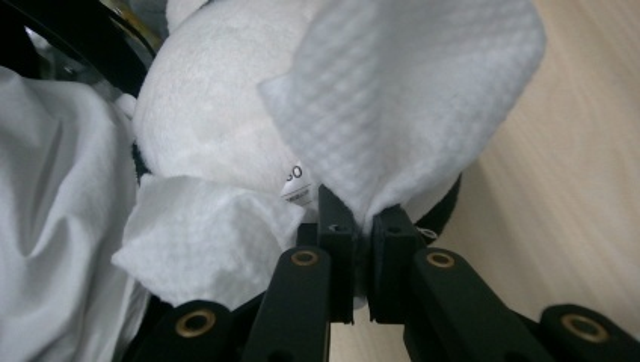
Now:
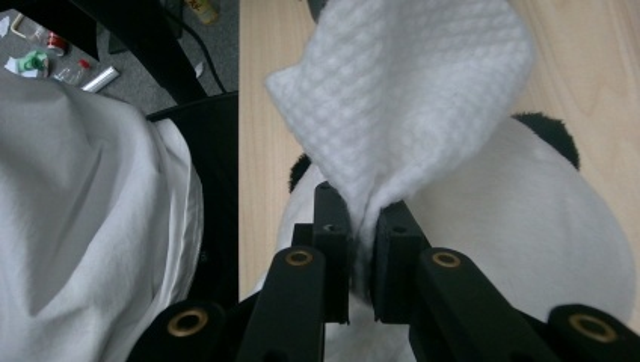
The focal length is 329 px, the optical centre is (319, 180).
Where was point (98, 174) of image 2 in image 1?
[59, 134]
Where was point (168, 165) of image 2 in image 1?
[125, 122]
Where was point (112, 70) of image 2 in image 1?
hidden
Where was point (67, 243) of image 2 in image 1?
[38, 187]
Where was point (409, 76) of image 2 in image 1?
moved
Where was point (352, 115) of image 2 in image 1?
moved
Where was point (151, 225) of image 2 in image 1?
[118, 168]
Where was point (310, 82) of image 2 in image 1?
moved
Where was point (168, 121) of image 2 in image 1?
[120, 95]
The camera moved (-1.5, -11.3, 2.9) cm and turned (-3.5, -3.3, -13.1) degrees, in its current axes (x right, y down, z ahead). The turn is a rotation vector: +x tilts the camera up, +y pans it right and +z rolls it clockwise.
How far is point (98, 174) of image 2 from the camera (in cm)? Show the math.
Same point in image 1: (59, 134)
Lens distortion: small
Corrected for the turn = (59, 134) rotated by (3.5, 3.3, 13.1) degrees = (103, 61)
Disparity in y = 61 - 174 = -113 px
Pixels from centre = 61 - 180 = -119 px
Depth = (focal length * move down - pixels from centre * move ahead) / disparity = (329 * (-11.3) - (-119) * 2.9) / (-113) = (-3717.7 - (-345.1)) / (-113) = -3372.6 / (-113) = 29.8 cm
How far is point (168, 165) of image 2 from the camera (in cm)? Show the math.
Same point in image 1: (125, 122)
Lens distortion: small
Corrected for the turn = (125, 122) rotated by (3.5, 3.3, 13.1) degrees = (167, 63)
Disparity in y = 63 - 165 = -102 px
Pixels from centre = 63 - 180 = -117 px
Depth = (focal length * move down - pixels from centre * move ahead) / disparity = (329 * (-11.3) - (-117) * 2.9) / (-102) = (-3717.7 - (-339.3)) / (-102) = -3378.4 / (-102) = 33.1 cm
